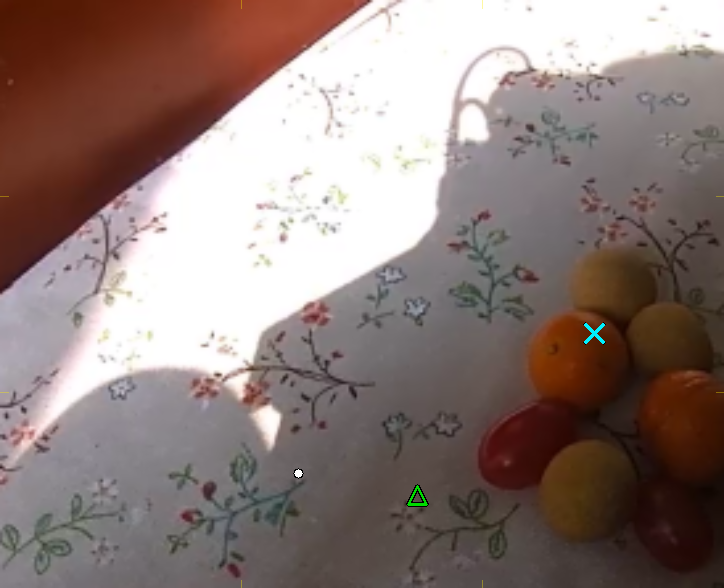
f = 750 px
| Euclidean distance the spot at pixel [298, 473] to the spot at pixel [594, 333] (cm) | 9.5 |
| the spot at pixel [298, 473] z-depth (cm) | 21.5 |
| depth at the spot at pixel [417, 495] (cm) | 20.4 |
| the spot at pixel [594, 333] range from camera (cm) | 20.7 |
